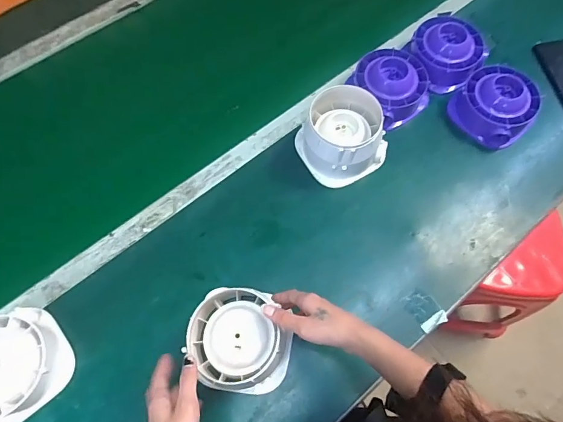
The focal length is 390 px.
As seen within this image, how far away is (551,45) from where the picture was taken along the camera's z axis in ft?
2.490

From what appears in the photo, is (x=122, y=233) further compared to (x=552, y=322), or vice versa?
(x=552, y=322)

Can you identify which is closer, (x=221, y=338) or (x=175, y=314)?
(x=221, y=338)

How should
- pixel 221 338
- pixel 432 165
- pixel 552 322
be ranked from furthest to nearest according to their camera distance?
pixel 552 322, pixel 432 165, pixel 221 338

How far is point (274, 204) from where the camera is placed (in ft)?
2.085

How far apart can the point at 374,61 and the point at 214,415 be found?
0.628 meters

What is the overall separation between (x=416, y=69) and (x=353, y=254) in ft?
1.185

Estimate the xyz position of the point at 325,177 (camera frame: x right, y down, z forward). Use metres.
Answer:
(0.075, -0.057, 0.660)

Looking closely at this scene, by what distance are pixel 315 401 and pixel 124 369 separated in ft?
0.904

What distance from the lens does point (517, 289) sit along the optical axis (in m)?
0.925

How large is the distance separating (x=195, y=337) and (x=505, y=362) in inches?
48.56

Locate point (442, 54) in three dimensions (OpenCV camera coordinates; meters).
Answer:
(0.303, -0.293, 0.719)

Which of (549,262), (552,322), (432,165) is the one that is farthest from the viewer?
(552,322)

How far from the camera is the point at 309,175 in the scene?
668 millimetres

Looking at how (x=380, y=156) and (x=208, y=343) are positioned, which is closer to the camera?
(x=208, y=343)

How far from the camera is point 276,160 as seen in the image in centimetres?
67.2

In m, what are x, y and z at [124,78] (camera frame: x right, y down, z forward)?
(-0.417, -0.354, 1.070)

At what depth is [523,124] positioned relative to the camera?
67.2cm

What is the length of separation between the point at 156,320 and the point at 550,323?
4.341ft

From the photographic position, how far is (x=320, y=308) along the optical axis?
0.467 m

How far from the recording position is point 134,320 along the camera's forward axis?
592 mm

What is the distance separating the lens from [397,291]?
0.596 metres

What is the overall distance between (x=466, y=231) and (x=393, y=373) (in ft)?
1.014
